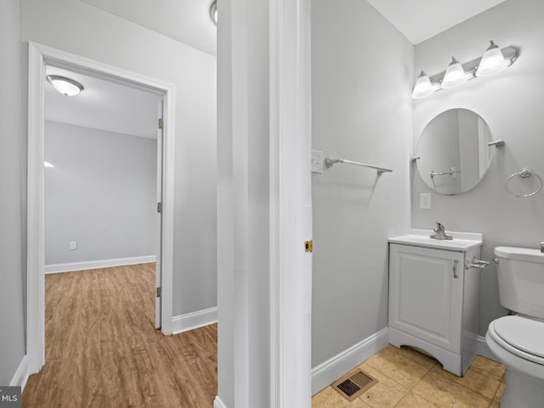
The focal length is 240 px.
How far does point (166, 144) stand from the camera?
1.91 m

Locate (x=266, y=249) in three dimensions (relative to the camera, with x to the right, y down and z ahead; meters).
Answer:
(-0.02, 0.17, 0.85)

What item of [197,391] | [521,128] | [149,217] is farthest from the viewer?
[149,217]

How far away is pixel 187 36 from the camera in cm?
192

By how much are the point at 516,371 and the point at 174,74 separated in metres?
2.78

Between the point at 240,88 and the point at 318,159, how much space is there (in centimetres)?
58

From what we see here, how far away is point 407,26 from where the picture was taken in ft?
6.18

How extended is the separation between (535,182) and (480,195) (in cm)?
27

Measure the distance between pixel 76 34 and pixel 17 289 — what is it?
1668mm

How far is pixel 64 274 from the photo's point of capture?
3.49 meters

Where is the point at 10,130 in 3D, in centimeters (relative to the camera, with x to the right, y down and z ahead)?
(-133, -37, 113)

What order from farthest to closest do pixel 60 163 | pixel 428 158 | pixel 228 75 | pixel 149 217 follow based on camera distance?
pixel 149 217, pixel 60 163, pixel 428 158, pixel 228 75

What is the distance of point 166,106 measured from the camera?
6.29 ft

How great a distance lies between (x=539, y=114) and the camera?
5.11ft

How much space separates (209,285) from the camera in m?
2.12

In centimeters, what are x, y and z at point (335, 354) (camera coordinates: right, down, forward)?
(37, 89, 140)

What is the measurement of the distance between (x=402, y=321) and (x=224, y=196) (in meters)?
1.59

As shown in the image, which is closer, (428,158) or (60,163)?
(428,158)

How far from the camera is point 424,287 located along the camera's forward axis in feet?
5.31

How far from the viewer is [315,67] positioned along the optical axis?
1303mm

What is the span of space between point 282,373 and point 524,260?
154cm

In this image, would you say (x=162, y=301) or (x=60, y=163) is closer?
(x=162, y=301)

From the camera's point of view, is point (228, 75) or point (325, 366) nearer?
point (228, 75)
